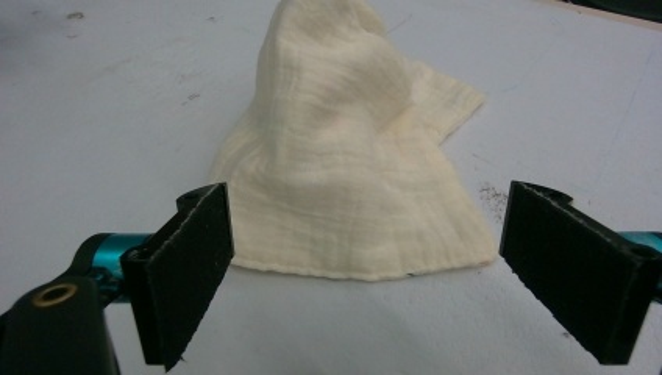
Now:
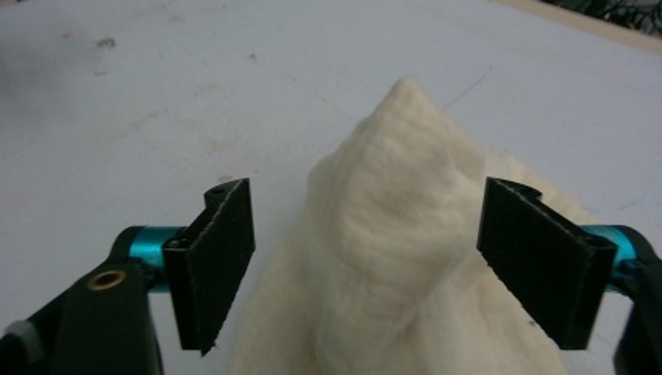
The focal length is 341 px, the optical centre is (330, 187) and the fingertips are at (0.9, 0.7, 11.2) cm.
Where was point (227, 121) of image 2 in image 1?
[192, 61]
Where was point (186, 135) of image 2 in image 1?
[158, 71]
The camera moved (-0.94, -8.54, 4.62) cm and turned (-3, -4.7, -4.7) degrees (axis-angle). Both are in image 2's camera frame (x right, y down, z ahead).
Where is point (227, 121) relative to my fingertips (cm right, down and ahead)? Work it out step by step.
In image 1: (192, 61)
Lens distortion: small
Corrected for the turn = (192, 61) rotated by (3, 4.7, 4.7) degrees = (232, 34)
Shift in y = 34 - 121 = -87 px
Pixels from centre = 34 - 187 = -153 px
Depth = (focal length × move down - pixels from centre × move ahead) / shift = (341 × (-8.54) - (-153) × 4.62) / (-87) = (-2912.14 - (-706.86)) / (-87) = -2205.28 / (-87) = 25.3 cm
Right of the camera = (x - centre x) × depth / focal length = (227 - 330) × 25.3 / 341 = -7.6 cm
Down from the camera = (y - centre y) × depth / focal length = (121 - 187) × 25.3 / 341 = -4.9 cm
Offset = (right, down, depth) - fingertips = (-7.6, -4.9, 25.3) - (0.9, 0.7, 11.2) = (-8.5, -5.6, 14.1) cm
If I closed now, would that point be between the fingertips? no
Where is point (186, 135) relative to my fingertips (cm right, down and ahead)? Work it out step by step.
In image 1: (158, 71)
Lens distortion: small
Corrected for the turn = (158, 71) rotated by (3, 4.7, 4.7) degrees = (199, 43)
Shift in y = 43 - 135 = -92 px
Pixels from centre = 43 - 187 = -144 px
Depth = (focal length × move down - pixels from centre × move ahead) / shift = (341 × (-8.54) - (-144) × 4.62) / (-92) = (-2912.14 - (-665.28)) / (-92) = -2246.86 / (-92) = 24.4 cm
Right of the camera = (x - centre x) × depth / focal length = (186 - 330) × 24.4 / 341 = -10.3 cm
Down from the camera = (y - centre y) × depth / focal length = (135 - 187) × 24.4 / 341 = -3.7 cm
Offset = (right, down, depth) - fingertips = (-10.3, -3.7, 24.4) - (0.9, 0.7, 11.2) = (-11.2, -4.4, 13.2) cm
If I closed now, would that point be between the fingertips? no
